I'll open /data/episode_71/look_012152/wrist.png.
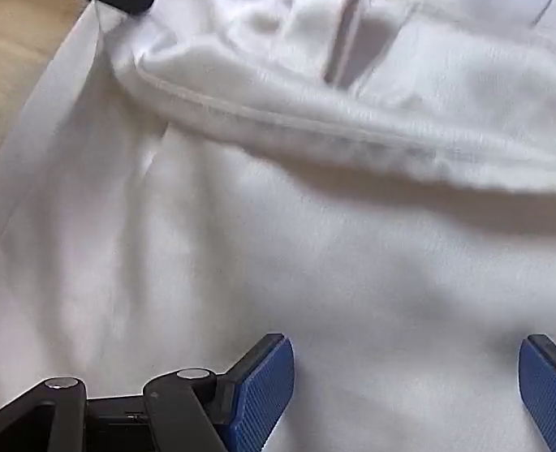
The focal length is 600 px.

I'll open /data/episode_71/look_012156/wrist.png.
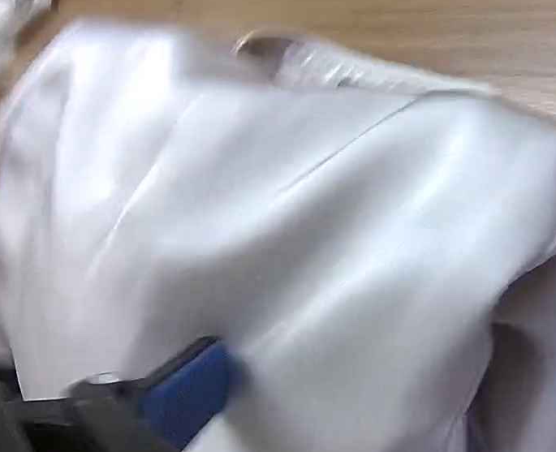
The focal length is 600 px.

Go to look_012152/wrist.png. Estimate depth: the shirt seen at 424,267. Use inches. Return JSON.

{"estimate_in": 6.7}

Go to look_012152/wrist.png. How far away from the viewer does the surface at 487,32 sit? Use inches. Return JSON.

{"estimate_in": 7.1}

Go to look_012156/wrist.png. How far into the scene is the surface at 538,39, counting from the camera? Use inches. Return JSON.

{"estimate_in": 7.4}

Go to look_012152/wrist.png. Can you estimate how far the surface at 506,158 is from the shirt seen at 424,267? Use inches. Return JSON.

{"estimate_in": 1.5}

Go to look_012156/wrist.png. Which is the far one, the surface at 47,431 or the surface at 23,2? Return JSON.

{"estimate": "surface at 23,2"}

